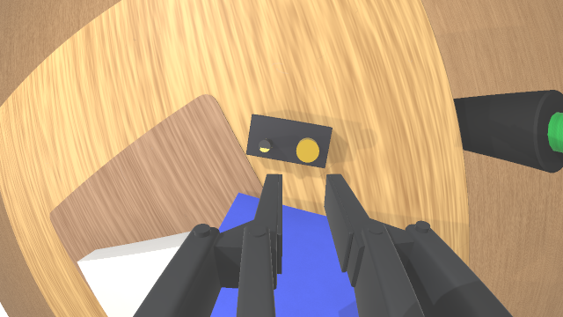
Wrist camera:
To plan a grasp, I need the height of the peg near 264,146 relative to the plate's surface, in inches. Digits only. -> 0.6
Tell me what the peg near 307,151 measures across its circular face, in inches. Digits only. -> 0.6
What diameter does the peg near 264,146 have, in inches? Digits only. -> 0.3
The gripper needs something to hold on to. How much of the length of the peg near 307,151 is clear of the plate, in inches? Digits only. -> 0.7
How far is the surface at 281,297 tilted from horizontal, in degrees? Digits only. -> 72
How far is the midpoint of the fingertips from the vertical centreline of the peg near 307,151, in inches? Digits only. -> 0.4
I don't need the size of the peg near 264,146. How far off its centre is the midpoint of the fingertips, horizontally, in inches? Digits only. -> 1.2
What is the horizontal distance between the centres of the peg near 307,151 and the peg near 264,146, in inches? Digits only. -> 1.2
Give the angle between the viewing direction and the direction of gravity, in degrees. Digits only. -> 10
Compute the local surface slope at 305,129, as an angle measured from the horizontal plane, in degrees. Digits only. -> 0
